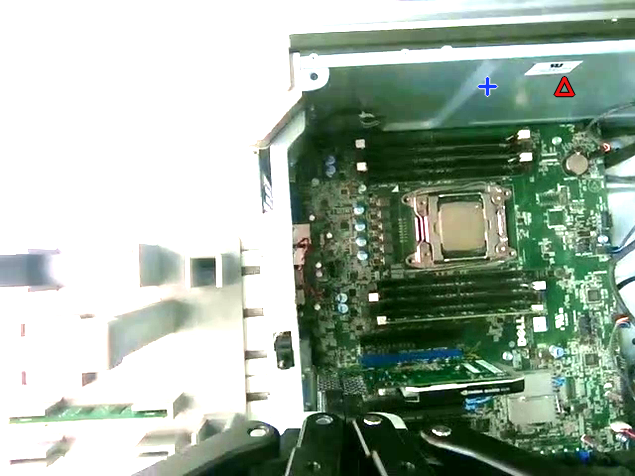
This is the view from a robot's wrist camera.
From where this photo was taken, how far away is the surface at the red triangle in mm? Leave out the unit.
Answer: 286
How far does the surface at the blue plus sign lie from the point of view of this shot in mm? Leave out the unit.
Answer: 280
